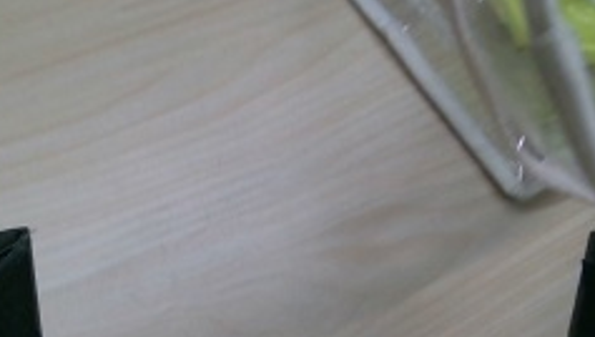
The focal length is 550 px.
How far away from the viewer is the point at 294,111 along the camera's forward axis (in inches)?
10.70

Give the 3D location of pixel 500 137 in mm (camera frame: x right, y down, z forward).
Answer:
(96, -14, 269)

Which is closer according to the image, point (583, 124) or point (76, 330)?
point (583, 124)

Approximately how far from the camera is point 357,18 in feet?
0.997

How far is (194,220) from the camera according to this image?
23.9cm

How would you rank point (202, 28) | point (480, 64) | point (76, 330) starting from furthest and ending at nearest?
1. point (202, 28)
2. point (76, 330)
3. point (480, 64)

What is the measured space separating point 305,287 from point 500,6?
7.58 inches

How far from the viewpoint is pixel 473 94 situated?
0.280m

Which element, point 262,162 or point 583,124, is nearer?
point 583,124

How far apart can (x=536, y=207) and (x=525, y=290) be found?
41mm

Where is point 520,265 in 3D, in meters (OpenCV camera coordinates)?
(0.098, 0.043, 0.244)

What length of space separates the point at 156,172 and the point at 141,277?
5.1cm

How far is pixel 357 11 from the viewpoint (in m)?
0.306

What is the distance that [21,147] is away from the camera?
24.8 centimetres

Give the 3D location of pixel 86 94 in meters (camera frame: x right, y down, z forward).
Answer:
(-0.104, -0.036, 0.265)

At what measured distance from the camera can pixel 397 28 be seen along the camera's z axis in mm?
296

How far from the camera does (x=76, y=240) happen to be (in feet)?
0.753

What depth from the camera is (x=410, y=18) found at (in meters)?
0.301

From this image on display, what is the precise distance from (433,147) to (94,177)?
6.32 inches

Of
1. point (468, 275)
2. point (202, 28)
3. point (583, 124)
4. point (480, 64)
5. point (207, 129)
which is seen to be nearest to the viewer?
point (583, 124)

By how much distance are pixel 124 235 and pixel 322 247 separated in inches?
3.44

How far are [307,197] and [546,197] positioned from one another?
0.111 metres

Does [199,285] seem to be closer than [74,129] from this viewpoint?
Yes
